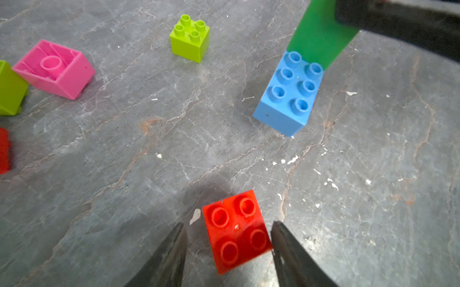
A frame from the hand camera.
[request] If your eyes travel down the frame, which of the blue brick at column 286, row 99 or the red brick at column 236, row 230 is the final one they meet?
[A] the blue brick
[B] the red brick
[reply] B
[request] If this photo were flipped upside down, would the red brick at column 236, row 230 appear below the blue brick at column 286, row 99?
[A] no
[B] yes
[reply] A
